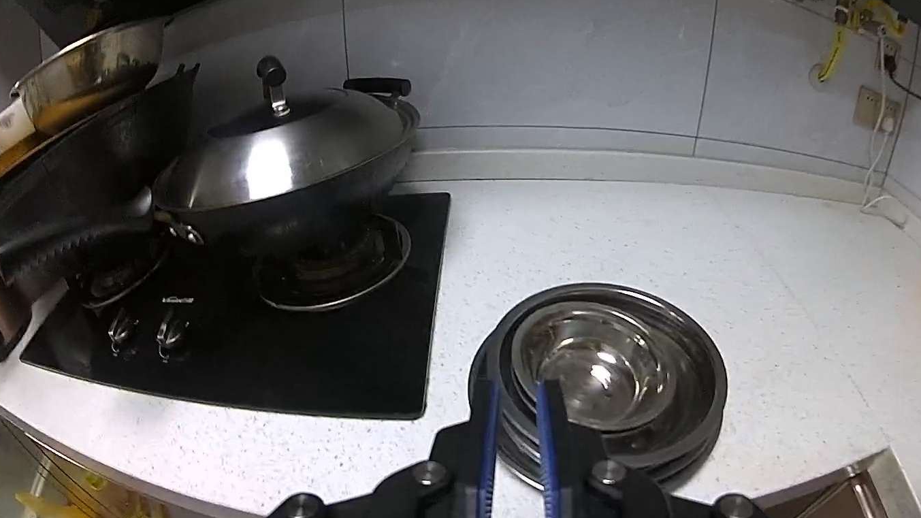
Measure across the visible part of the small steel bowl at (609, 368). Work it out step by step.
Real size ≈ 13.6 cm
Opposite edges: (517, 327), (669, 401)
Size in the image = √((669 - 517)² + (401 - 327)²) = 169 px
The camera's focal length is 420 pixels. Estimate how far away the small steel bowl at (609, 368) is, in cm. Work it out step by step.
Depth = focal length × real size / size in the image = 420 × 13.6 / 169 = 33.8 cm
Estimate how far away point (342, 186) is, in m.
0.350
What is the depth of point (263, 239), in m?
0.344
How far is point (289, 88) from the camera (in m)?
0.597
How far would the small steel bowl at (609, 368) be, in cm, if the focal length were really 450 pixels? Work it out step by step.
Depth = focal length × real size / size in the image = 450 × 13.6 / 169 = 36.2 cm
